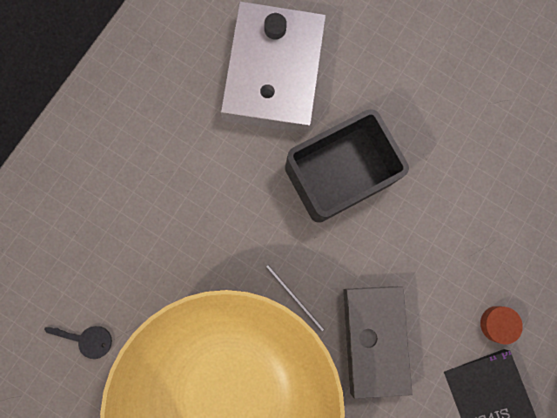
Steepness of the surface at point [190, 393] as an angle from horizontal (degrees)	0
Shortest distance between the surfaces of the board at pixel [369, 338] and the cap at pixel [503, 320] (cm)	7.1
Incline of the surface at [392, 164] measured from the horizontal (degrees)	90
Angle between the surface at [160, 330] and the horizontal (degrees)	59
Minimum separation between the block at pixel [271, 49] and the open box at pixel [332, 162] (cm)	1.4
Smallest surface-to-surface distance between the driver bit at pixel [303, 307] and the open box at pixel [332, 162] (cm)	5.6
